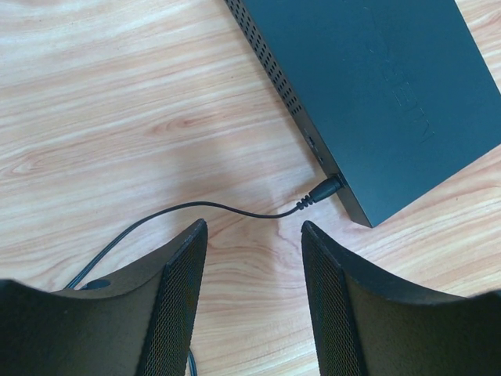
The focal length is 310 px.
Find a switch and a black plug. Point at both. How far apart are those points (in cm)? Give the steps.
Switch: at (376, 87), depth ≈ 15.5 cm
Black plug: at (325, 189), depth ≈ 16.3 cm
Gap across the image ≈ 5.7 cm
Depth gap = 16.3 - 15.5 = 0.8 cm
Distance = sqrt(gap across the image^2 + depth gap^2) = sqrt(5.7^2 + 0.8^2) = 5.8 cm
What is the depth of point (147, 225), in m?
0.168
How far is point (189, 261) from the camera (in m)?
0.111
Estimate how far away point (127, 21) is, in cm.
16.2
